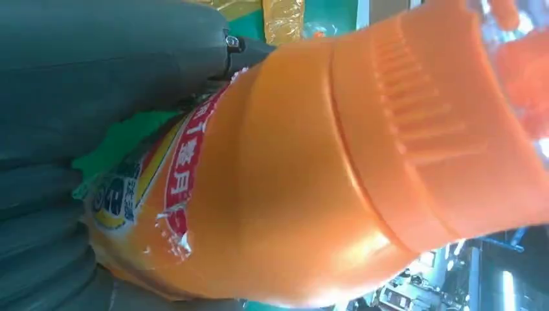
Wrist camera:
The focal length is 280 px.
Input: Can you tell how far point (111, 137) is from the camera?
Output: approximately 9.7in
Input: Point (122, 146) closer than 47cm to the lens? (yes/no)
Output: yes
